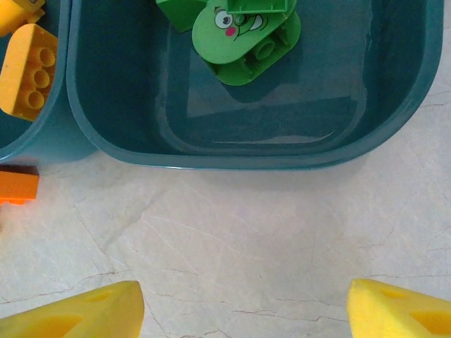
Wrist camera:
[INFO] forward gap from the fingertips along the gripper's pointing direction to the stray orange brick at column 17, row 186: 12.1 cm.
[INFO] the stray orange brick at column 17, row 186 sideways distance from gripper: 16.1 cm to the left.
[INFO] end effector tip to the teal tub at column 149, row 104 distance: 15.0 cm.
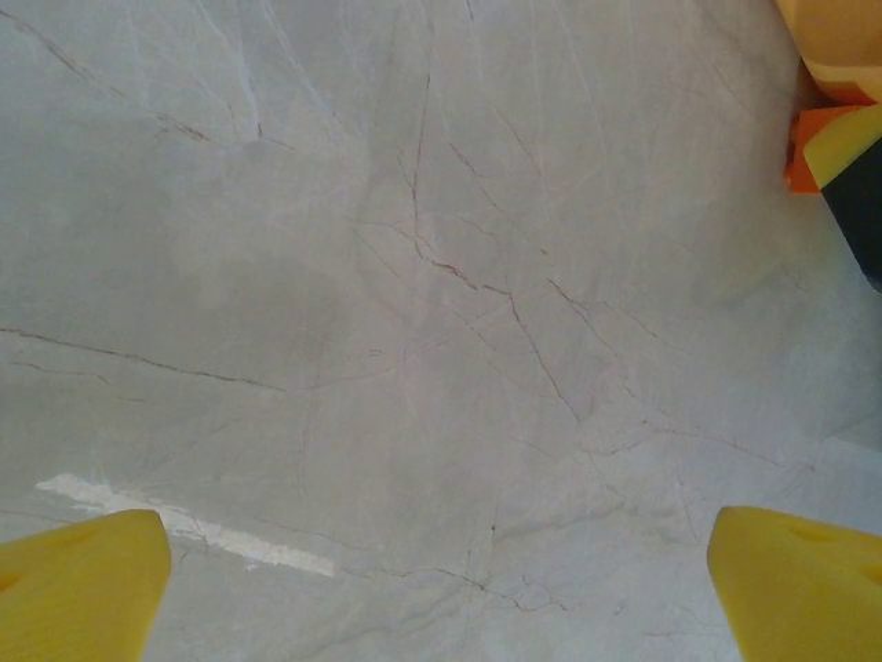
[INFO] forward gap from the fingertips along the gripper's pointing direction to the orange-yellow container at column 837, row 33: 13.9 cm.
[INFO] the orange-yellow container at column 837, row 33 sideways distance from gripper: 13.6 cm to the right.
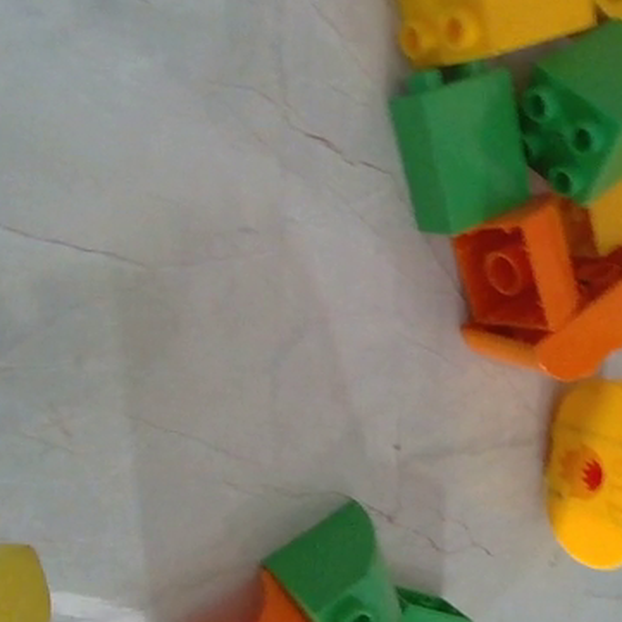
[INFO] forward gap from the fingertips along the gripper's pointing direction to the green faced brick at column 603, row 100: 11.6 cm.
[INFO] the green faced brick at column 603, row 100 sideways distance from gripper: 5.9 cm to the right.
